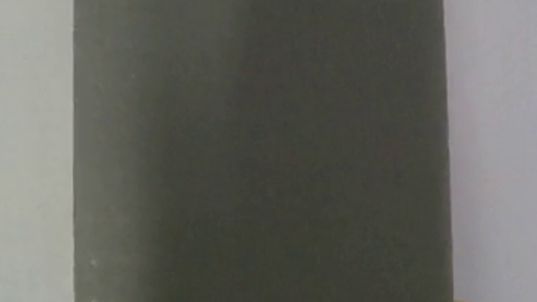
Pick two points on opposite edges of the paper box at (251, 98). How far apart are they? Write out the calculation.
Actual span ≈ 3.9 cm
Edge pixels: (75, 98), (445, 98)
Span in the image = 445 − 75 = 370 px
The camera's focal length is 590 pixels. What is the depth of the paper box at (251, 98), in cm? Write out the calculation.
Distance from the camera = focal length × actual span / span in the image = 590 × 3.9 / 370 = 6.2 cm
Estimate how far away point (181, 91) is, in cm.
6.1
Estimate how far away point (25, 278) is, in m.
0.148
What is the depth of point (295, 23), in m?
0.063
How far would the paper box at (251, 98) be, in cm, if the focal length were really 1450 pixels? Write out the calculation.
Distance from the camera = focal length × actual span / span in the image = 1450 × 3.9 / 370 = 15.3 cm
